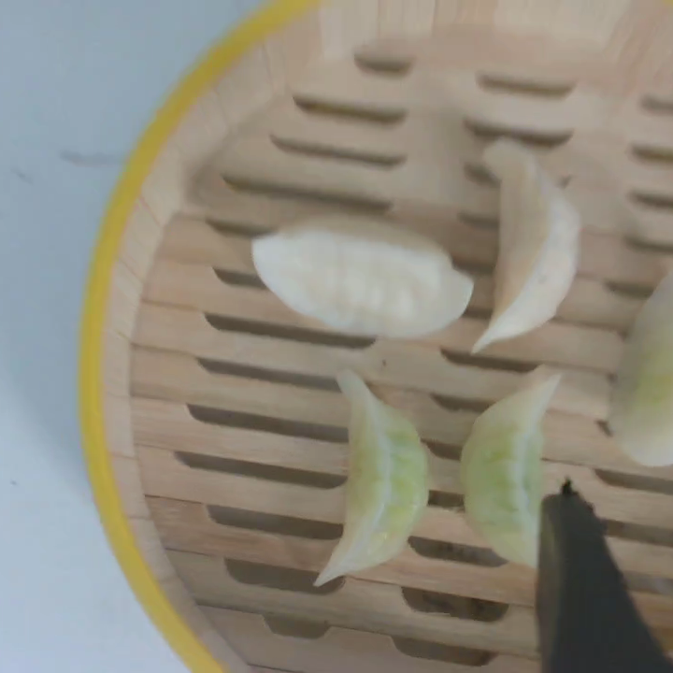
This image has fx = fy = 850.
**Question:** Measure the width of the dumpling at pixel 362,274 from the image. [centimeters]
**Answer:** 3.4 centimeters

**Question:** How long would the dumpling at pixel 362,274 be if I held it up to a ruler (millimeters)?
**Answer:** Probably 62 millimeters.

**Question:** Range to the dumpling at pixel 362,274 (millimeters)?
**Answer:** 236 millimeters, roughly.

